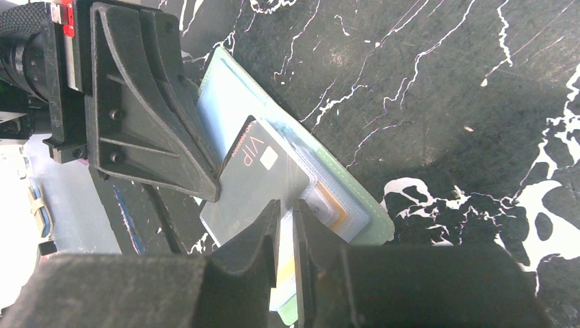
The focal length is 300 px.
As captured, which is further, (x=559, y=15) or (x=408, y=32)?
(x=408, y=32)

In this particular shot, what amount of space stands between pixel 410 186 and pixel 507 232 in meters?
0.040

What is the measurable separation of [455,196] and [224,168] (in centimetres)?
12.6

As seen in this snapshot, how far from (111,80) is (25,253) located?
2.612 feet

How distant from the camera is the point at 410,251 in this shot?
0.109 feet

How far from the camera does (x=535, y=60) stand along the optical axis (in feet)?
0.330

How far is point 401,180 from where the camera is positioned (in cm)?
13.6

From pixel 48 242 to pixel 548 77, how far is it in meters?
0.893

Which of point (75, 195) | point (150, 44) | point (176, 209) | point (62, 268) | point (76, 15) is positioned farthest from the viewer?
point (75, 195)

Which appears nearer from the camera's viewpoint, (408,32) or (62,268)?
(62,268)

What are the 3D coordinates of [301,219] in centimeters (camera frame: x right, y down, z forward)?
(0.4, 2.0, 11.1)

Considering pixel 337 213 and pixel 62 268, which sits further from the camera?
pixel 337 213

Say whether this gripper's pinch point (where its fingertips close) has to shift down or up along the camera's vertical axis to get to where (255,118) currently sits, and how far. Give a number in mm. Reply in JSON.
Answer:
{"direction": "up", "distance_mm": 46}

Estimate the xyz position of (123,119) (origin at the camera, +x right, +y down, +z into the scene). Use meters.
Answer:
(-0.105, -0.030, 0.186)

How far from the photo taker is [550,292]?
106 millimetres

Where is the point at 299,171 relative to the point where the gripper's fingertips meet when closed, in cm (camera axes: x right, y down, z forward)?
(0.6, -1.7, 0.3)

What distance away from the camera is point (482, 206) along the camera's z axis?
0.383ft

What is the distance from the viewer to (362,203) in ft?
0.486

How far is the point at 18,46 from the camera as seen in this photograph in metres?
0.182

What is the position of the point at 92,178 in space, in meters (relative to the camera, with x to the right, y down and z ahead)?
(-0.287, 0.016, 0.426)

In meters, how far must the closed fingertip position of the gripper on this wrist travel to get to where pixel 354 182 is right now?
0.036

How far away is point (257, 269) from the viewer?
0.065 meters

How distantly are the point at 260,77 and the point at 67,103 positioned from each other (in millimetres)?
115

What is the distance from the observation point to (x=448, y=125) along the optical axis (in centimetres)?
12.1

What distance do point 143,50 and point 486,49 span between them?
0.172 m

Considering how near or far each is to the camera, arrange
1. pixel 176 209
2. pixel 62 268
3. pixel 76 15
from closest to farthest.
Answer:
pixel 62 268, pixel 76 15, pixel 176 209

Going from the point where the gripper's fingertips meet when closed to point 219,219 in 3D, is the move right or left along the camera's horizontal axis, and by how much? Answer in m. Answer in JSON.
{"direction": "left", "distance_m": 0.044}
